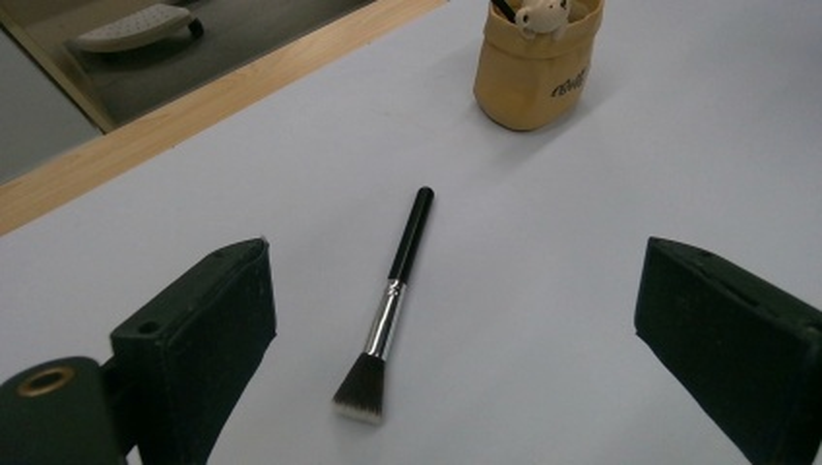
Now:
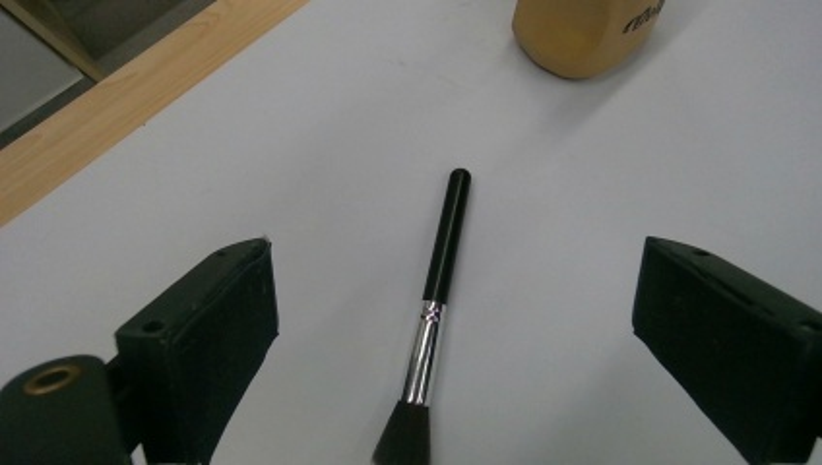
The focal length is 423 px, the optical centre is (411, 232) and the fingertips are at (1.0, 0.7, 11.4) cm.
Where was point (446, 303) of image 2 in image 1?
[407, 284]
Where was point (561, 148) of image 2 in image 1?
[507, 178]
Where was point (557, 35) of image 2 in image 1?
[504, 96]
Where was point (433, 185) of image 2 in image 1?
[403, 199]
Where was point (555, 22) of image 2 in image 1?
[502, 86]
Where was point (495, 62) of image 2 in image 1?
[460, 117]
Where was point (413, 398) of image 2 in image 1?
[373, 351]
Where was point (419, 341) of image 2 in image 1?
[381, 310]
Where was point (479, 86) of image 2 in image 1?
[446, 132]
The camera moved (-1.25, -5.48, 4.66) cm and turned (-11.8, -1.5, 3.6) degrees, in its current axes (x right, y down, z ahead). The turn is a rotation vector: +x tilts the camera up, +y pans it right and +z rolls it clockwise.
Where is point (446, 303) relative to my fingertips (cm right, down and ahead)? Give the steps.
Match in image 1: (407, 284)
Lens distortion: small
With the camera's turn undone = (407, 284) rotated by (11.8, 1.5, -3.6) degrees = (419, 196)
Disparity in y = 196 - 303 = -107 px
Pixels from centre = 196 - 232 = -36 px
Depth = (focal length * move down - pixels from centre * move ahead) / disparity = (423 * (-5.48) - (-36) * 4.66) / (-107) = (-2318.04 - (-167.76)) / (-107) = -2150.28 / (-107) = 20.1 cm
Right of the camera = (x - centre x) * depth / focal length = (446 - 411) * 20.1 / 423 = 1.7 cm
Down from the camera = (y - centre y) * depth / focal length = (303 - 232) * 20.1 / 423 = 3.4 cm
From the fingertips = (right, down, depth) - fingertips = (1.7, 3.4, 20.1) - (1.0, 0.7, 11.4) = (0.7, 2.7, 8.7) cm
Between the fingers? no
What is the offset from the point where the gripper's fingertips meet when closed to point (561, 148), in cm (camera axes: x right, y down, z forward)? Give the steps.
Match in image 1: (507, 178)
Lens distortion: small
With the camera's turn undone = (507, 178) rotated by (11.8, 1.5, -3.6) degrees = (517, 78)
Disparity in y = 78 - 148 = -70 px
Pixels from centre = 78 - 232 = -154 px
Depth = (focal length * move down - pixels from centre * move ahead) / disparity = (423 * (-5.48) - (-154) * 4.66) / (-70) = (-2318.04 - (-717.64)) / (-70) = -1600.4 / (-70) = 22.9 cm
Right of the camera = (x - centre x) * depth / focal length = (561 - 411) * 22.9 / 423 = 8.1 cm
Down from the camera = (y - centre y) * depth / focal length = (148 - 232) * 22.9 / 423 = -4.5 cm
From the fingertips = (right, down, depth) - fingertips = (8.1, -4.5, 22.9) - (1.0, 0.7, 11.4) = (7.1, -5.2, 11.5) cm
Between the fingers? no
